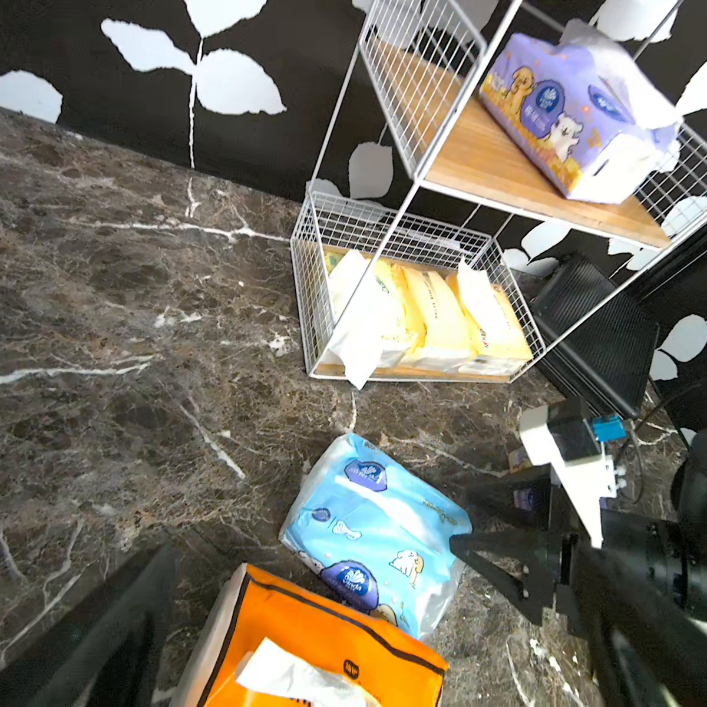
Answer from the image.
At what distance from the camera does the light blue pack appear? About 31.1 centimetres.
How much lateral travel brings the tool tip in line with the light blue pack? Left 0.9 centimetres.
